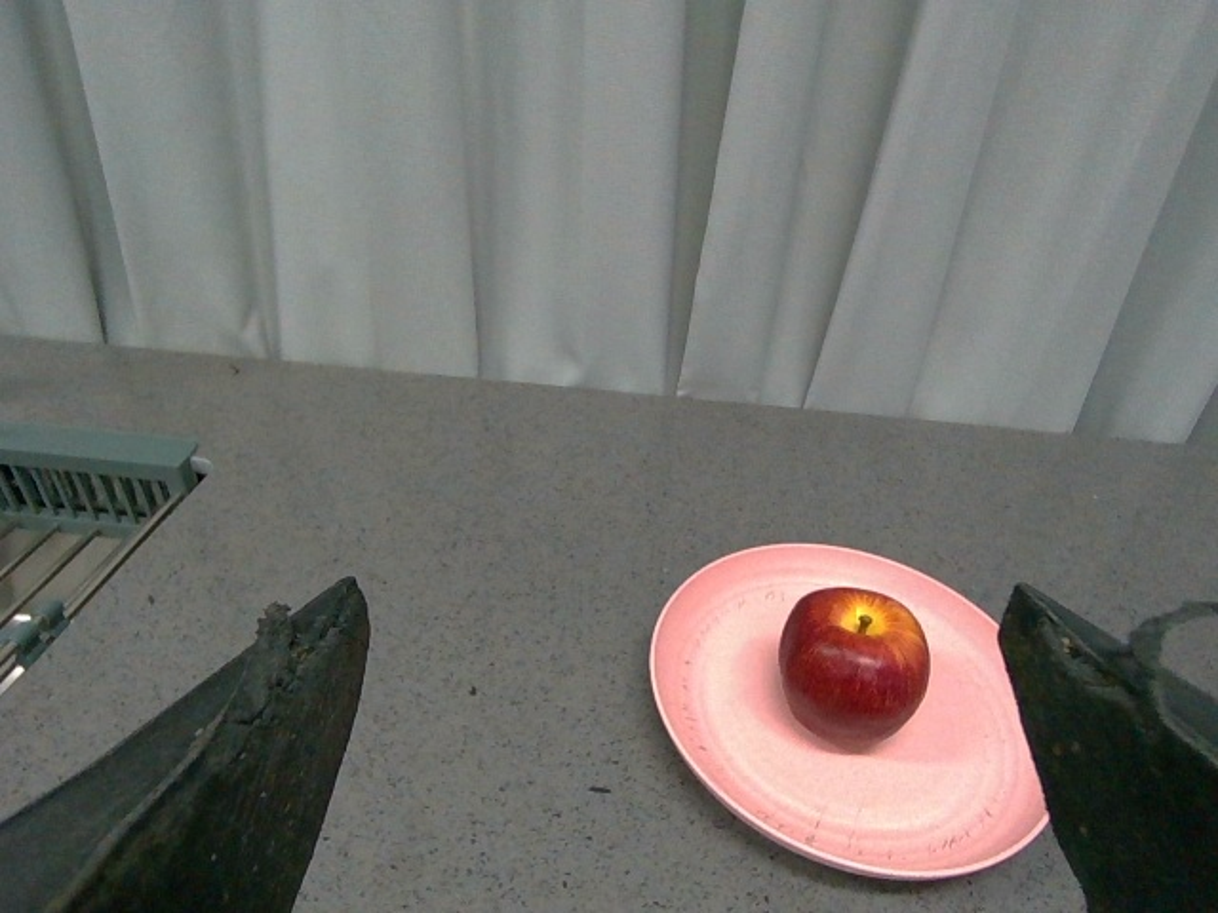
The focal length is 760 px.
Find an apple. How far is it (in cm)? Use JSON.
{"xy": [857, 662], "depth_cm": 38.2}
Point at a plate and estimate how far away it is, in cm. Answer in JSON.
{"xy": [735, 714], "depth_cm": 43.3}
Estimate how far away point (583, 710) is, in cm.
43.8
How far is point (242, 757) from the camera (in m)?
0.07
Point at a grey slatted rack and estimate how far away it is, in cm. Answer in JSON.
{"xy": [75, 503], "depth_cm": 66.0}
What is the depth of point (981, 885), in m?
0.36
